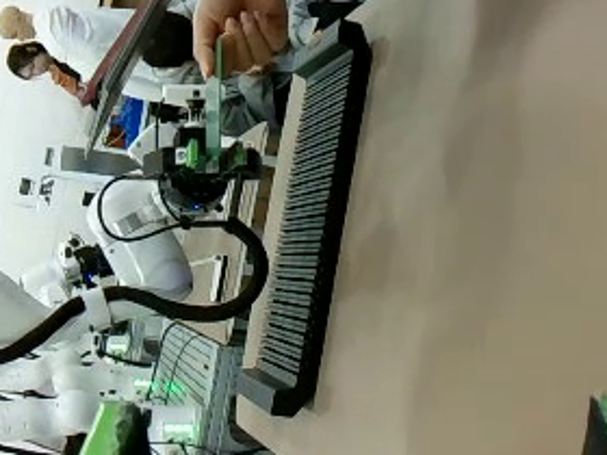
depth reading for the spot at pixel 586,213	49.0 centimeters.
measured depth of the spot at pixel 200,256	243.9 centimeters.
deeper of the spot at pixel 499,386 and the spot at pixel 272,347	The spot at pixel 272,347.
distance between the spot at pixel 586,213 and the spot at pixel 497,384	14.4 centimeters.
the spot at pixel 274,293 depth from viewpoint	103.8 centimeters.
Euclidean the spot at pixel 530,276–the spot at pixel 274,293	54.0 centimeters.
